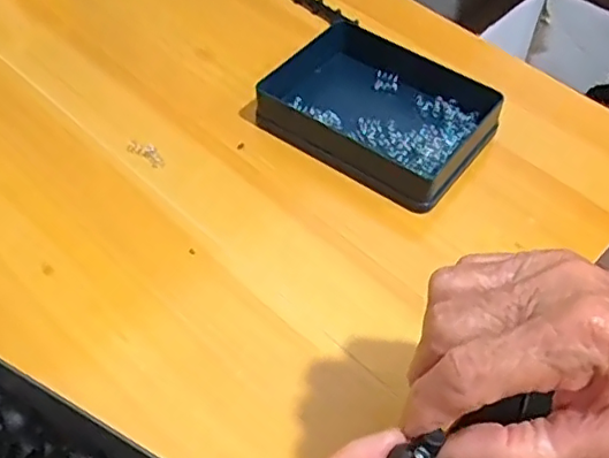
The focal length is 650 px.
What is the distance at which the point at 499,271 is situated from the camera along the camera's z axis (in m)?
0.24

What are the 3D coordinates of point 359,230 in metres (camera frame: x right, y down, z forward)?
(0.036, 0.001, 0.418)

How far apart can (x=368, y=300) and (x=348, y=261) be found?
0.103 feet

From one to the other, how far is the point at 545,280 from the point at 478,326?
0.03 m

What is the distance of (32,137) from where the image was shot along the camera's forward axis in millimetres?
467

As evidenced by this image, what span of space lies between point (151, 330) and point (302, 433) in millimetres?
105

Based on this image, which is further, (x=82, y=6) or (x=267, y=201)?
(x=82, y=6)

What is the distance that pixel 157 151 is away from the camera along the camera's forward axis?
456mm

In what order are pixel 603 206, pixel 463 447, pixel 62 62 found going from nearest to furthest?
pixel 463 447
pixel 603 206
pixel 62 62

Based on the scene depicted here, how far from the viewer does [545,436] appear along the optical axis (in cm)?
22.3

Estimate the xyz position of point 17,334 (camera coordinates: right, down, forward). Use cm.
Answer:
(-15.8, 5.9, 37.1)

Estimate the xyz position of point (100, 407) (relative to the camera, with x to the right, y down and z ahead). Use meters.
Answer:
(-0.105, 0.093, 0.343)

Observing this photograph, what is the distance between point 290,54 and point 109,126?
0.15 metres

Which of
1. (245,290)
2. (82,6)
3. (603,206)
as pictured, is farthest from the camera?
(82,6)

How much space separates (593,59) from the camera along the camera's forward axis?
1014mm

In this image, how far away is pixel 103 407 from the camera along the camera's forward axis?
13.50 inches

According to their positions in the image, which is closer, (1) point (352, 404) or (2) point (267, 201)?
(1) point (352, 404)

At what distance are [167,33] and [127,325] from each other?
0.27 metres

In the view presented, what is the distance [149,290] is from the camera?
0.39 meters

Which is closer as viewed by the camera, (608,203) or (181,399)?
(181,399)

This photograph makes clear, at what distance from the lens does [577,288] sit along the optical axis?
0.703 ft

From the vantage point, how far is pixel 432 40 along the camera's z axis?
1.768 feet

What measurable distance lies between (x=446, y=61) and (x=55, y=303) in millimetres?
346
